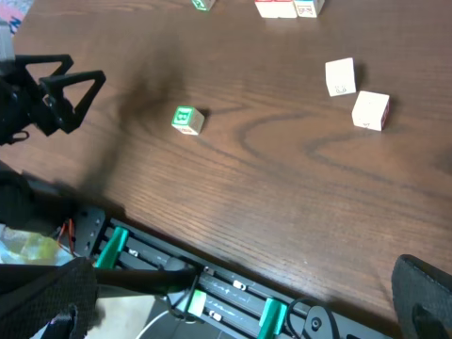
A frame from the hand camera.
> Is the white block at (339, 69)'s width bigger than 70 mm? Write 1 for yes and 0 for no.
0
> What's the distance from my viewpoint to the white block at (339, 69) (millimeters)?
approximately 346 mm
